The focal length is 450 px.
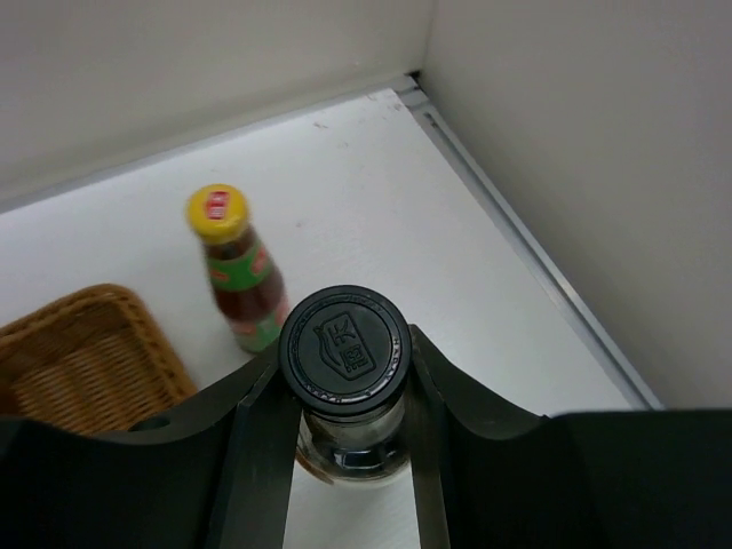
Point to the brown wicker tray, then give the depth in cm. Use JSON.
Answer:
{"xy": [80, 356], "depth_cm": 37.7}

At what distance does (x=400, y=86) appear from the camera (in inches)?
23.04

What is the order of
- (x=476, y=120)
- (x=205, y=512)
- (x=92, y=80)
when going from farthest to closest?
1. (x=476, y=120)
2. (x=92, y=80)
3. (x=205, y=512)

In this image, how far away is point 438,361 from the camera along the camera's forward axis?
0.354 feet

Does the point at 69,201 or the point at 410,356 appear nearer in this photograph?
the point at 410,356

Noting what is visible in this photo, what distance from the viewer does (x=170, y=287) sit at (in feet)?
1.389

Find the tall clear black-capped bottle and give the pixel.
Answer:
[344,344]

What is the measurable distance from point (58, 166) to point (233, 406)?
0.508 metres

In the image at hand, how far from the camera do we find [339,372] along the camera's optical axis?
0.347 ft

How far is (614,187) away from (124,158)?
19.77 inches

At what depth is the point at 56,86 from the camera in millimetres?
400

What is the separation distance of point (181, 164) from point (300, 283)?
0.655 feet

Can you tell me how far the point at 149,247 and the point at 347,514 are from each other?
1.007 feet

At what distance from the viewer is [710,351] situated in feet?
1.257

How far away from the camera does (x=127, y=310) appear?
0.344 metres

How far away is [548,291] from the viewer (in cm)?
46.2

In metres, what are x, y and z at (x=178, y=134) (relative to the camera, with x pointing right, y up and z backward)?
(-0.214, 0.163, -0.506)

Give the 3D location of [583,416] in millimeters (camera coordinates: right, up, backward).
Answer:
(16, -10, -33)

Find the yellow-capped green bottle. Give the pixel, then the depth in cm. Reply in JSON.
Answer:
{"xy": [237, 276], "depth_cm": 27.5}

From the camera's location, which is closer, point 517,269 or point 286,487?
point 286,487
